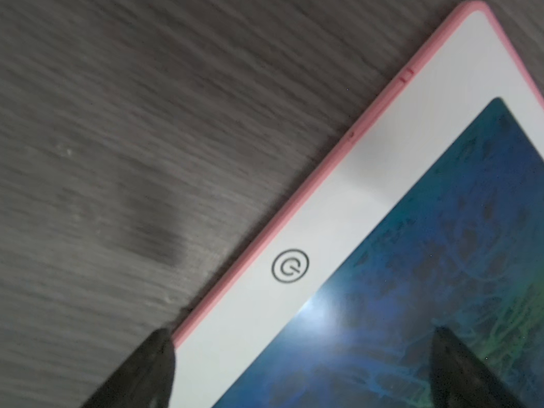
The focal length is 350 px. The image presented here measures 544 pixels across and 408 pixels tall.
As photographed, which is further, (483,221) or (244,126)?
(483,221)

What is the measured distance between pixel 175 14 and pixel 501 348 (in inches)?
7.45

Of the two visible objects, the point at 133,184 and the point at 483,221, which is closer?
the point at 133,184

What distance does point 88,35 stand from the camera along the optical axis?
3.24 inches

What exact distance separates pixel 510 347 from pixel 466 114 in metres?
0.118

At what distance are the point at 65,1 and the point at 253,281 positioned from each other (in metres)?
0.091

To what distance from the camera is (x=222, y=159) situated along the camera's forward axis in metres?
0.103

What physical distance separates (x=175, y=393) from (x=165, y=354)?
0.047 metres

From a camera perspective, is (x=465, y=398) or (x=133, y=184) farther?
(x=133, y=184)

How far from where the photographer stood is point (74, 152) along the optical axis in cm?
9.4

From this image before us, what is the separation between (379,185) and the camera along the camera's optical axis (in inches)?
4.56

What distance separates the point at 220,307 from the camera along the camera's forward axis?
4.90 inches

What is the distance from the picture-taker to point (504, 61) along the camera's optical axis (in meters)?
0.104

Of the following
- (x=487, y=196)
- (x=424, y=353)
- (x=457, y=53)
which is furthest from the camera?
(x=424, y=353)

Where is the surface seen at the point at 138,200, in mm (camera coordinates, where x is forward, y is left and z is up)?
(103, 38, 2)

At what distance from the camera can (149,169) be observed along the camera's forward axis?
0.100 m

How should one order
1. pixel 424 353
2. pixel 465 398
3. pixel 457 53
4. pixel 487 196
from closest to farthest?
pixel 465 398 → pixel 457 53 → pixel 487 196 → pixel 424 353

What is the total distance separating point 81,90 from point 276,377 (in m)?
0.118

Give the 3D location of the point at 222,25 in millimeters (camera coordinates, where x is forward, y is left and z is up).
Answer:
(86, 13, 44)

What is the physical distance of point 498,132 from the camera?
11.5 cm

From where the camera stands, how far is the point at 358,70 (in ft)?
0.323

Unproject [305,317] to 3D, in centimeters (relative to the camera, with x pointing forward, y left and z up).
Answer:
(13.4, -1.3, -3.8)

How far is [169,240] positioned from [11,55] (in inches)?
2.37
